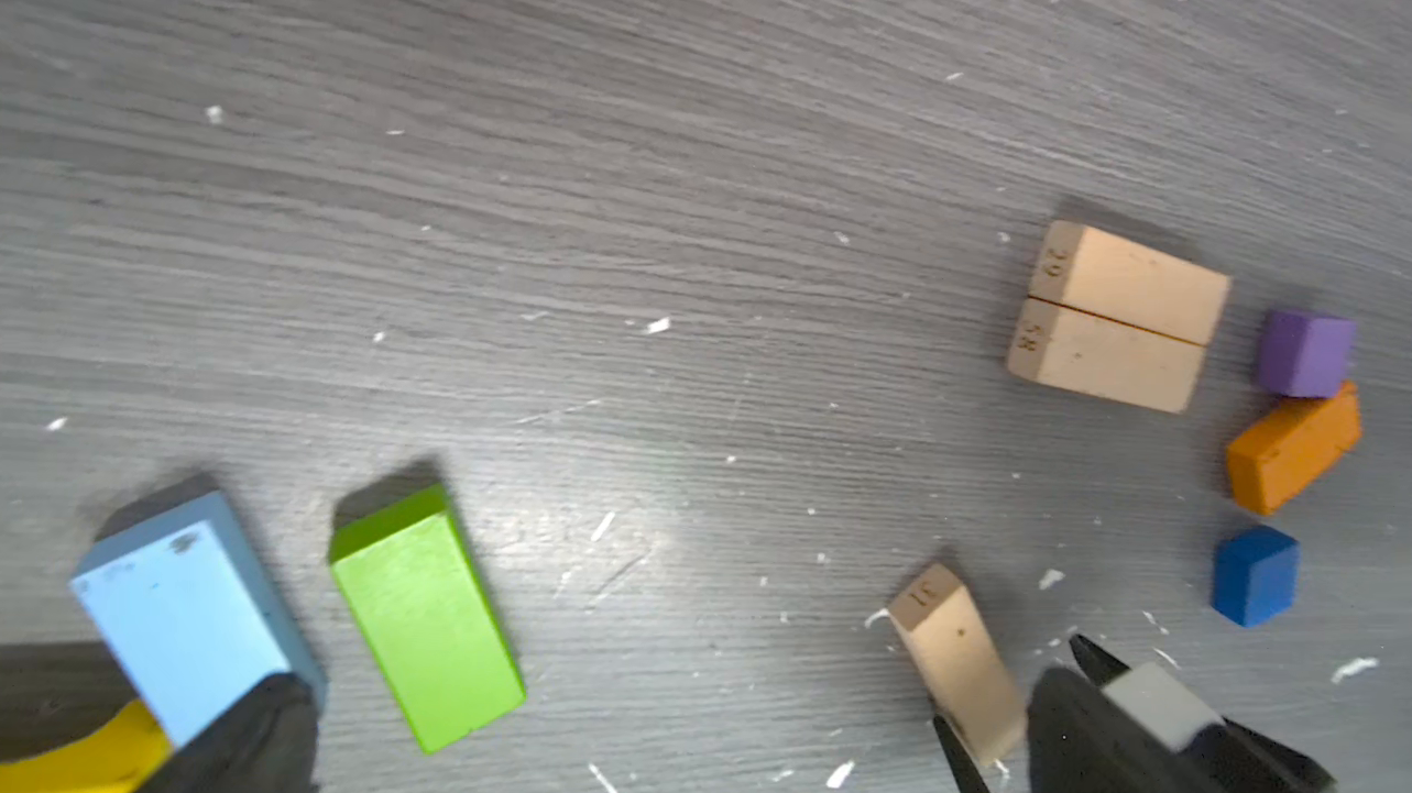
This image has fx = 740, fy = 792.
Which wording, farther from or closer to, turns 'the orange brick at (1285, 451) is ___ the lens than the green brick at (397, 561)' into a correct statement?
farther from
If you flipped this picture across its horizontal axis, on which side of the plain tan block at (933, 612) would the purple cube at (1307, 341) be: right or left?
right
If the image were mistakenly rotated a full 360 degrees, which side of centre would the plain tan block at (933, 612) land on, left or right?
right
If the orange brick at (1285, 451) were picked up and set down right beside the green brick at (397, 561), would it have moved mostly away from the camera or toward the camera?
toward the camera
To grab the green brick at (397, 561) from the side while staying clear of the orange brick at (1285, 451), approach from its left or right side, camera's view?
left
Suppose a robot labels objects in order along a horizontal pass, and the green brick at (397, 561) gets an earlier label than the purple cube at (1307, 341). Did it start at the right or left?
left
